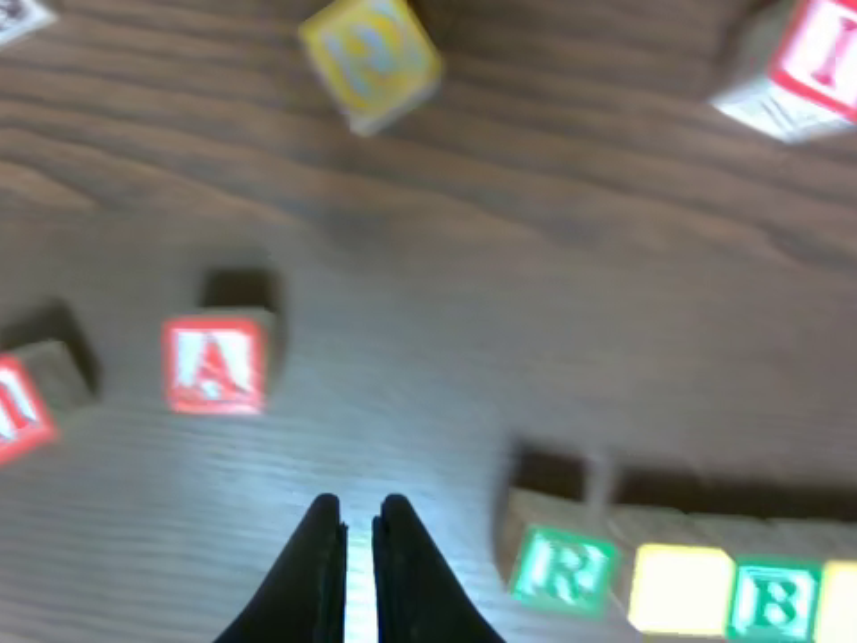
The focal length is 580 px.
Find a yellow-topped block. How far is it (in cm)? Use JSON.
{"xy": [684, 574], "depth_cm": 19.0}
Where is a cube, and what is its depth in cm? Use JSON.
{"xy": [823, 47], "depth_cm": 16.8}
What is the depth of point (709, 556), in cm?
18.9
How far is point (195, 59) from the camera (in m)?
0.203
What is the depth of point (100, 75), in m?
0.204
